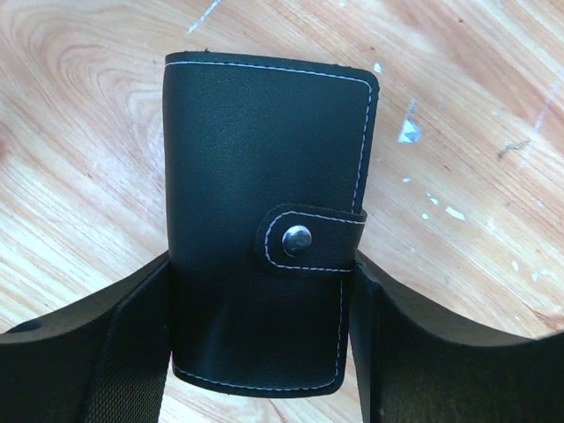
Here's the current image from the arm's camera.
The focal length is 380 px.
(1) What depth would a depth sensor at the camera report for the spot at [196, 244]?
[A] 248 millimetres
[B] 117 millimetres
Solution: [B] 117 millimetres
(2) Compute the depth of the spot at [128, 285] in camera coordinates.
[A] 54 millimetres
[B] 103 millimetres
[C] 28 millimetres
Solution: [B] 103 millimetres
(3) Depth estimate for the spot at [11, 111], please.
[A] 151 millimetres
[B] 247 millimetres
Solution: [A] 151 millimetres
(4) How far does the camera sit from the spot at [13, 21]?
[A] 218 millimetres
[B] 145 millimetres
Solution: [B] 145 millimetres
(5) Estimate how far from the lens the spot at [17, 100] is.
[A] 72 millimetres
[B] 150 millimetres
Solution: [B] 150 millimetres
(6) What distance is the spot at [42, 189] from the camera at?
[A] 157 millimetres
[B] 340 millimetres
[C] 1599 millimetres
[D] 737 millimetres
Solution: [A] 157 millimetres
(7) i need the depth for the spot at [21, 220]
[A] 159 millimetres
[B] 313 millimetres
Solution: [A] 159 millimetres
